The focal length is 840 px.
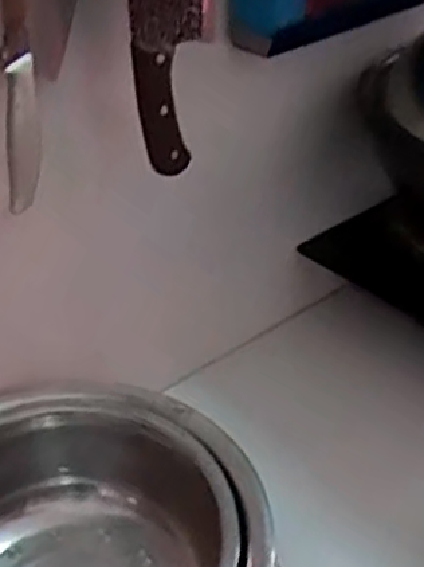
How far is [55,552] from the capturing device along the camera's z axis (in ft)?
2.403

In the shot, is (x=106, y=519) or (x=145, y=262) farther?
(x=145, y=262)

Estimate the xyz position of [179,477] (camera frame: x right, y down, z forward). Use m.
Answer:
(-0.028, 0.162, 0.698)

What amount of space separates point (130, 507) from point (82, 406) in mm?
97

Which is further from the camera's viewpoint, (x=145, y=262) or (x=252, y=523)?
(x=145, y=262)

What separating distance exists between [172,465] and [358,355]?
290mm

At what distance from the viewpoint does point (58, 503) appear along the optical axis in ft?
2.389

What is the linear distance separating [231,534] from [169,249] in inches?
15.40

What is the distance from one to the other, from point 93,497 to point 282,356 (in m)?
0.300

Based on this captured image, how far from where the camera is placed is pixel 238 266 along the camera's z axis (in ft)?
3.123

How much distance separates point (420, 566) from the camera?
28.35 inches

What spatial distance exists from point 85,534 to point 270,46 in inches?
18.03

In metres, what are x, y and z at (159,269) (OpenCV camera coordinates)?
(-0.060, -0.016, 0.951)

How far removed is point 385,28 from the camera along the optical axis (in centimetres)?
100.1

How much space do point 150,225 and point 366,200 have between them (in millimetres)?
230

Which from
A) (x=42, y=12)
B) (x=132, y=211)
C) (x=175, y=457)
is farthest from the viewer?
(x=132, y=211)

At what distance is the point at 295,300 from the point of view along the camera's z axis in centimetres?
97.4

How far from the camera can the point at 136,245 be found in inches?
36.36

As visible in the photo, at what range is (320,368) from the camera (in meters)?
0.927

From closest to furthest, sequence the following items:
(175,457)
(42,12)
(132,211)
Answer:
1. (42,12)
2. (175,457)
3. (132,211)

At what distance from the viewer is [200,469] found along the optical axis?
2.199 feet

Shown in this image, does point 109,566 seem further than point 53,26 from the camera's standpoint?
Yes

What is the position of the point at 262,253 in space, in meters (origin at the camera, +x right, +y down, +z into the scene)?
(0.056, -0.033, 0.941)
